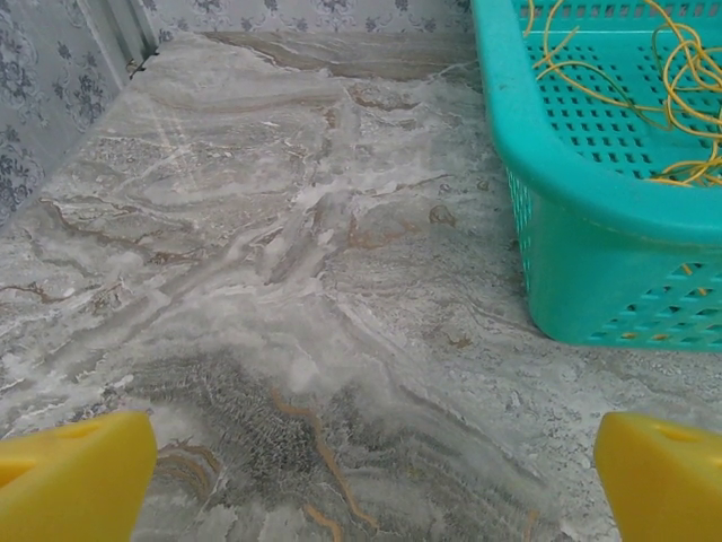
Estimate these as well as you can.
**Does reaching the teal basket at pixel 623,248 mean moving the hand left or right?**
right

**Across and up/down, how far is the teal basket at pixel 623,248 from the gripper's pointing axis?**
right: 62 mm and up: 30 mm

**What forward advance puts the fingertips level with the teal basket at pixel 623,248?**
33 mm

